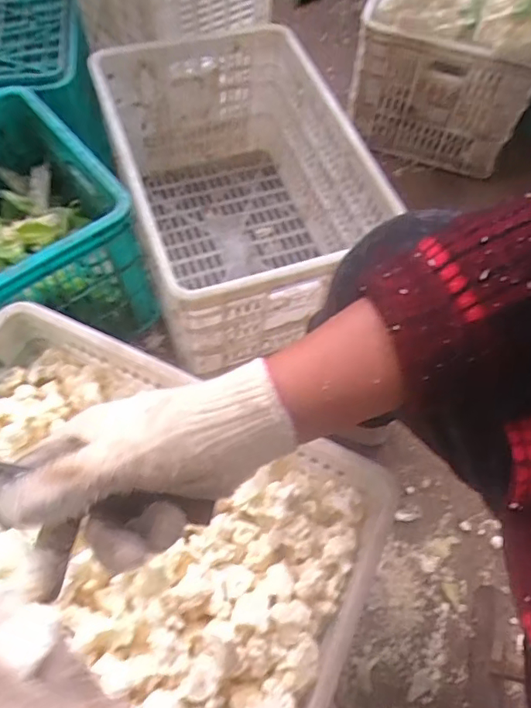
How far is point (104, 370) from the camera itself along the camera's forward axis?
2.159ft

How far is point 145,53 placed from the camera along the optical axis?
87.7cm

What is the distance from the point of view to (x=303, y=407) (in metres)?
0.292

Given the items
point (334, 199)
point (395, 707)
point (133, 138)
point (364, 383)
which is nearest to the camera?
point (364, 383)

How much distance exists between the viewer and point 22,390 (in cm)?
64.3

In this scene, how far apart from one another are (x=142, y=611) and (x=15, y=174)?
749mm

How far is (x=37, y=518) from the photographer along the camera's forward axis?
0.789 ft

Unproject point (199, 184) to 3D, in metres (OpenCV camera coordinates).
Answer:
(-0.139, -0.356, 1.096)

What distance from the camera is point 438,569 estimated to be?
0.744 meters

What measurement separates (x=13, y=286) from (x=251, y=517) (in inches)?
16.47

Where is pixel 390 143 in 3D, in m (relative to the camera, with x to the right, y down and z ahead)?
(0.300, -0.505, 1.252)

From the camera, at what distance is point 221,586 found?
516 millimetres

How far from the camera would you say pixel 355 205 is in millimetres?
857

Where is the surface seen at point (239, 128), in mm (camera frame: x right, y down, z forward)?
(-57, -495, 1142)

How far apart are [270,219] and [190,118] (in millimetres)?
253

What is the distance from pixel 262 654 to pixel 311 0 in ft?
5.752

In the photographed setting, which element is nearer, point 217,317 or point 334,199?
point 217,317

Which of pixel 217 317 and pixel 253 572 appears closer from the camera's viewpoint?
pixel 253 572

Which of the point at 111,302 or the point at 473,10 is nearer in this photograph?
the point at 111,302

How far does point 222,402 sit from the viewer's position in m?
0.283

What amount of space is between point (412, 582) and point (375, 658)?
0.113 metres

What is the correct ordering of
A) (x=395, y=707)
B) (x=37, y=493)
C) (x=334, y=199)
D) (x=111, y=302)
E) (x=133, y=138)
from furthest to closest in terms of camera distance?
(x=133, y=138) > (x=334, y=199) > (x=111, y=302) > (x=395, y=707) > (x=37, y=493)

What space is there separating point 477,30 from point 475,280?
91.5 cm
